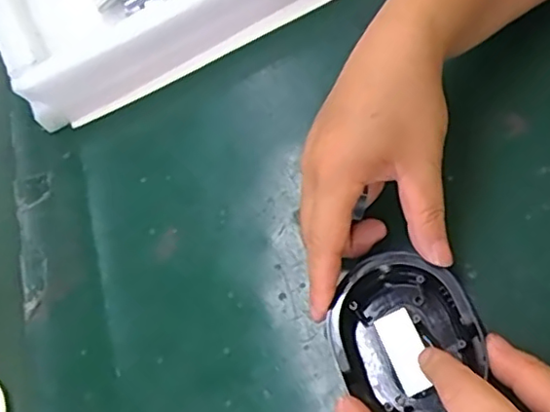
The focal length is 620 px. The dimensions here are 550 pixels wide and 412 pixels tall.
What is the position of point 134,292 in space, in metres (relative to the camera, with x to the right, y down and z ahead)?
(-0.085, 0.053, 0.390)

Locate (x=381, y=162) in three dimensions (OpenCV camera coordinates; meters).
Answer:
(0.053, -0.022, 0.303)

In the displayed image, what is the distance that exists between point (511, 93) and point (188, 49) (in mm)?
231

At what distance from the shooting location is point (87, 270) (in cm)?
40.9

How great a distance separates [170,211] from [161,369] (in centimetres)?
10.2

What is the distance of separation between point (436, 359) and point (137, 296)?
0.188m

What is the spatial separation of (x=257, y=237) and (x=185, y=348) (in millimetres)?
77

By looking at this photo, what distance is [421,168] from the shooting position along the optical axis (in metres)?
0.303

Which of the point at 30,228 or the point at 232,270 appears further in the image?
the point at 30,228

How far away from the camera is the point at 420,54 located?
0.300 meters

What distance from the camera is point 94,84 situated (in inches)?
17.61

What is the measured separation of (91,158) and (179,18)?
0.116m

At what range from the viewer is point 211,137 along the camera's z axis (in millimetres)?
427

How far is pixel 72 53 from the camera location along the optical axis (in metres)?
0.438

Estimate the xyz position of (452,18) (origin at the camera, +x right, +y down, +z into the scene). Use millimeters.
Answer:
(92, -97, 308)

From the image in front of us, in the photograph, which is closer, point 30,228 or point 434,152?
point 434,152

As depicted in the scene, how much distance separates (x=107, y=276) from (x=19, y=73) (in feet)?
0.508

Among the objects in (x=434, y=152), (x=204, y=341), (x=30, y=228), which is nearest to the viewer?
(x=434, y=152)

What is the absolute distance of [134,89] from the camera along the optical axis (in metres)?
0.466

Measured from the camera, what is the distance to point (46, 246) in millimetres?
421

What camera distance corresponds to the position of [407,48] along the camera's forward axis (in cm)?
30.1

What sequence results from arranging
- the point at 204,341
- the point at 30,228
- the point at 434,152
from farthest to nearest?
the point at 30,228 → the point at 204,341 → the point at 434,152
